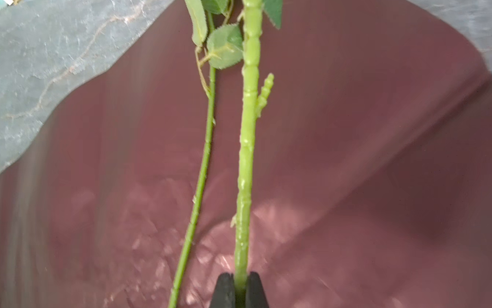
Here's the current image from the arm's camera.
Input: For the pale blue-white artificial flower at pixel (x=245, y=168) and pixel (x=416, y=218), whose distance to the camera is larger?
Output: pixel (x=416, y=218)
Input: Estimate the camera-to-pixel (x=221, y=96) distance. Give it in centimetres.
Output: 23.3
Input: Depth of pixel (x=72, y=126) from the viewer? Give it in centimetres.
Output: 28.7
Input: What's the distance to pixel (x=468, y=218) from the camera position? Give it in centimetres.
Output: 15.7
